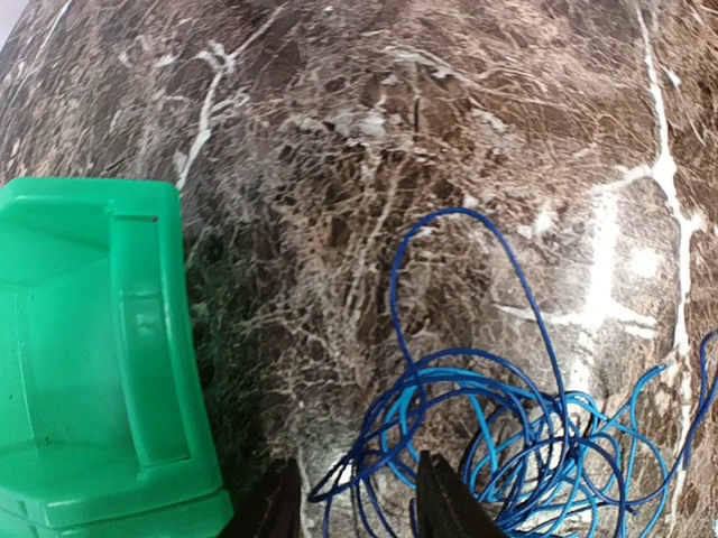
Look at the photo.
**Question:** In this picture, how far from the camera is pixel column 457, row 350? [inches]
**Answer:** 5.4in

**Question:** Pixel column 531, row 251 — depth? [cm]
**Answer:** 13.6cm

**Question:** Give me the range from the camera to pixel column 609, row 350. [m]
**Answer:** 0.124m

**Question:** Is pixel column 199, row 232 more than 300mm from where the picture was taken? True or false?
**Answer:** false

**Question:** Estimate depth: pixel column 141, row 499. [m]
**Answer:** 0.100m

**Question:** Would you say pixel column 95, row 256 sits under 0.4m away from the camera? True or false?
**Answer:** true

